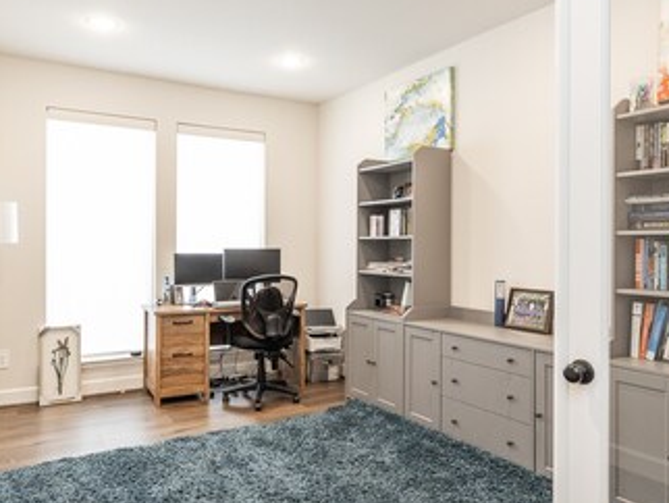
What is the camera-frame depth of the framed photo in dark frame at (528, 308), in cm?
337.5
